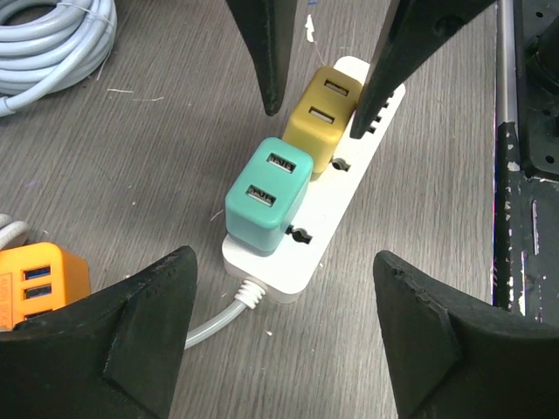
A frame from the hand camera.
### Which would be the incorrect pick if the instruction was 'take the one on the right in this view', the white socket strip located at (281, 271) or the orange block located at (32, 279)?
the orange block

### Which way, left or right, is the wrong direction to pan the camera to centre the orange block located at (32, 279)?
right

